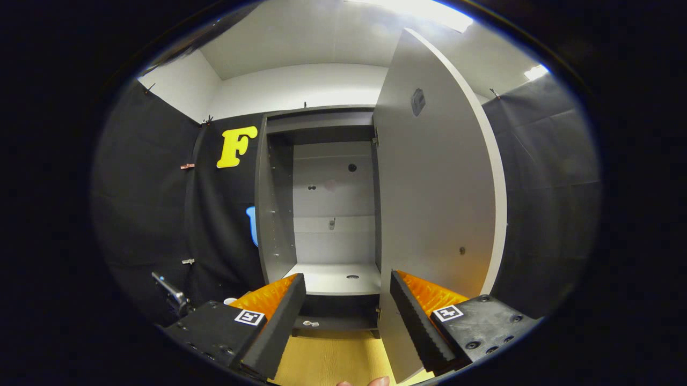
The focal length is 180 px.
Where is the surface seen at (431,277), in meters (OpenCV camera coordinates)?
(0.110, 0.115, 0.175)

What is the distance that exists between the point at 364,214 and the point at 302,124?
0.52 metres

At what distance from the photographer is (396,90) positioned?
255mm

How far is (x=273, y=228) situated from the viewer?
542 millimetres

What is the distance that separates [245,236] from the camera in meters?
0.81

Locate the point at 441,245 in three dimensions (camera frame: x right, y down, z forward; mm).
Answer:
(109, 62, 164)

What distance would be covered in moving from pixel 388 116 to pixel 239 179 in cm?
83.3

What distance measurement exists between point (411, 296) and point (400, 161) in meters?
0.26

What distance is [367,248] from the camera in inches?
30.98

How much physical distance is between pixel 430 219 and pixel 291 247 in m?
0.67

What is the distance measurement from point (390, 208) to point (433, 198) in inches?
7.85

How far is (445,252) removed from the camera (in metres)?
0.15

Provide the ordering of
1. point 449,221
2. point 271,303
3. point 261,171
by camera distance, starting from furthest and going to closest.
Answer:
point 261,171, point 449,221, point 271,303

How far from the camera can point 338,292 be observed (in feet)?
1.59

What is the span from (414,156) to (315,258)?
2.369ft

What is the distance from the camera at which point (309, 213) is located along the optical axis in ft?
2.57

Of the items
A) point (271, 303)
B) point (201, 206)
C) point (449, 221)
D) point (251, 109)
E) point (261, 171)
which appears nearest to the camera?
point (271, 303)

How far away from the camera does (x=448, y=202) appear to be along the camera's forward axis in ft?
0.50

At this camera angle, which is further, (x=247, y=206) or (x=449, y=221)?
(x=247, y=206)

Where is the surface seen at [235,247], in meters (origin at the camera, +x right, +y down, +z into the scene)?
(-0.596, 0.316, 0.770)

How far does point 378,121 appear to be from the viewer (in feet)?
1.44

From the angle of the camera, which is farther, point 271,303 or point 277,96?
point 277,96

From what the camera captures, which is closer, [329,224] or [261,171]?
[261,171]
